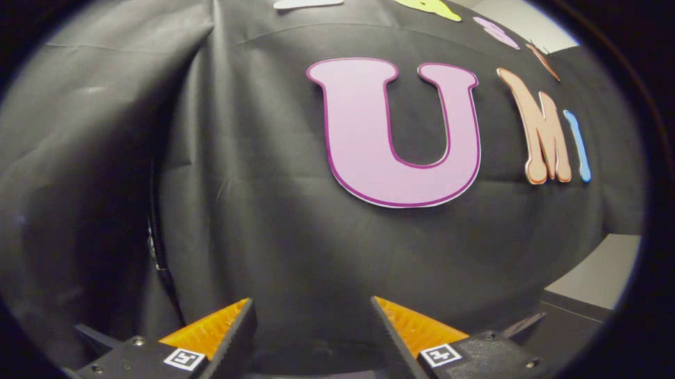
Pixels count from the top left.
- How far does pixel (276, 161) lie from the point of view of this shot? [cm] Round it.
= 32
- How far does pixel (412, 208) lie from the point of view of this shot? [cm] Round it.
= 32
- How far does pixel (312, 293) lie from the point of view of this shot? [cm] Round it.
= 30
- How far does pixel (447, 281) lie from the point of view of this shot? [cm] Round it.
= 32
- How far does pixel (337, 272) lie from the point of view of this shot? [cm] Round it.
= 31
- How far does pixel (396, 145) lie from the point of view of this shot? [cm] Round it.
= 33
